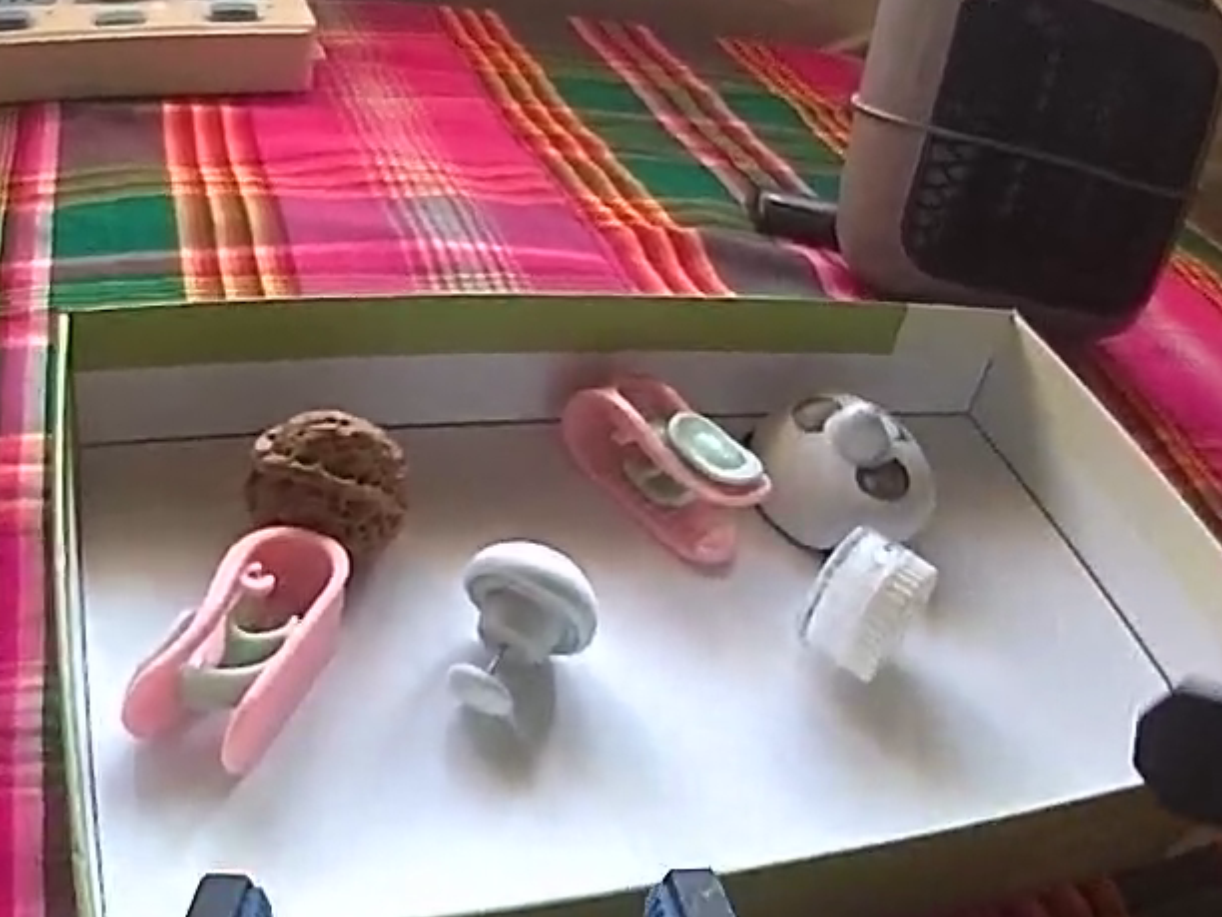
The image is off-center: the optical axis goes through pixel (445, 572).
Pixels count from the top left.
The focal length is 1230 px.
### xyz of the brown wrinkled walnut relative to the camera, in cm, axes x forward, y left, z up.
(22.3, 2.3, 2.2)

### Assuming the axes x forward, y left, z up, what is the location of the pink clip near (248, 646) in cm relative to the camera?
(20.8, 3.5, -0.9)

